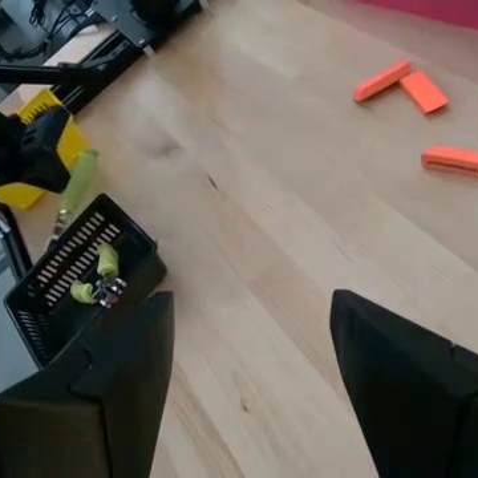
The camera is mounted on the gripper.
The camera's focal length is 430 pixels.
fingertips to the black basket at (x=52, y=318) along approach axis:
31.3 centimetres
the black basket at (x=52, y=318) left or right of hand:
left
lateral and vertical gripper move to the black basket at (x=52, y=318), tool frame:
19.2 centimetres to the left; 19.4 centimetres down
